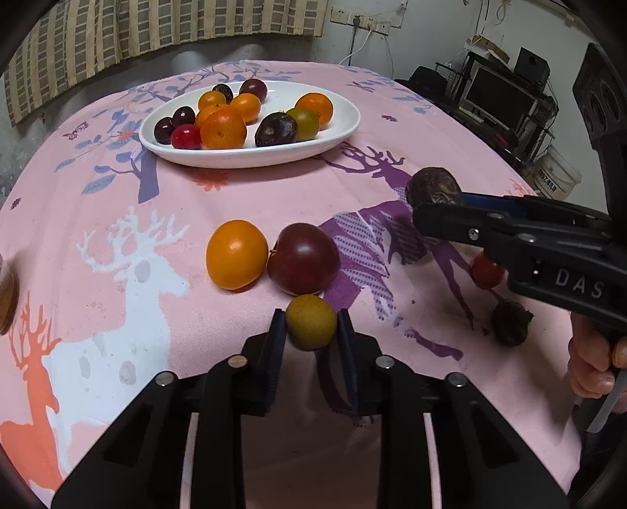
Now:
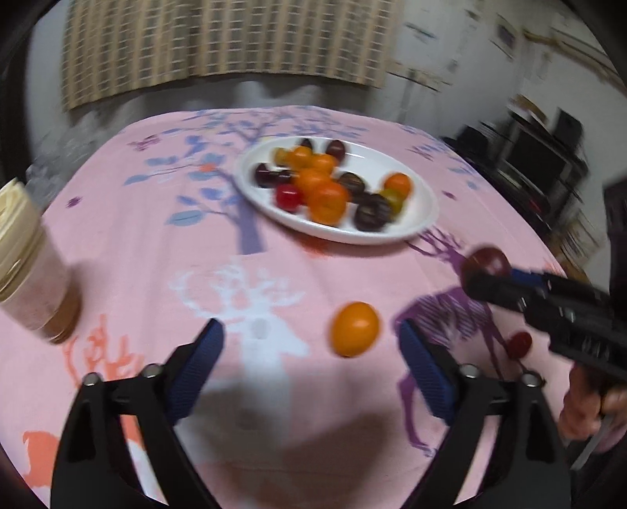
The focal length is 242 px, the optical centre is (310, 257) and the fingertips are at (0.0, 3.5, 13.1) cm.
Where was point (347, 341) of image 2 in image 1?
[223, 269]
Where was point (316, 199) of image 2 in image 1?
[207, 129]
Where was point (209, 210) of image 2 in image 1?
[119, 172]
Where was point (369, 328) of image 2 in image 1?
[243, 249]
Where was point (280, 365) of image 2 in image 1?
[158, 307]
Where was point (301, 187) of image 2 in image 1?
[198, 124]
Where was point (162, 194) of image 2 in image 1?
[82, 170]
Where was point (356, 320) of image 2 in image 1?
[229, 242]
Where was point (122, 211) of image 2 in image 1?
[50, 196]
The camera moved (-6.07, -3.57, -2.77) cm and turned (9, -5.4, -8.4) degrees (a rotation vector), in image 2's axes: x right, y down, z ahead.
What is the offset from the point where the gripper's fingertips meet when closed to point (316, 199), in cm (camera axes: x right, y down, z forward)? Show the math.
Match in image 1: (207, 129)
Lens distortion: too large to triangulate
Depth ≈ 22.0 cm
Right of the camera = (x − centre x) × depth ÷ focal length = (316 − 310) × 22.0 ÷ 242 = 0.5 cm
Down from the camera = (y − centre y) × depth ÷ focal length = (199 − 257) × 22.0 ÷ 242 = -5.3 cm
Offset = (right, down, depth) − fingertips = (0.5, -5.3, 22.0) − (0.0, 3.5, 13.1) = (0.5, -8.8, 8.9) cm
Between the fingers? no
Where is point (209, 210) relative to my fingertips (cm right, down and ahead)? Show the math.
Match in image 1: (119, 172)
Lens distortion: too large to triangulate
Depth ≈ 24.1 cm
Right of the camera ≈ -10.9 cm
Down from the camera ≈ -5.1 cm
Offset = (right, down, depth) − fingertips = (-10.9, -5.1, 24.1) − (0.0, 3.5, 13.1) = (-10.9, -8.6, 11.0) cm
Between the fingers? no
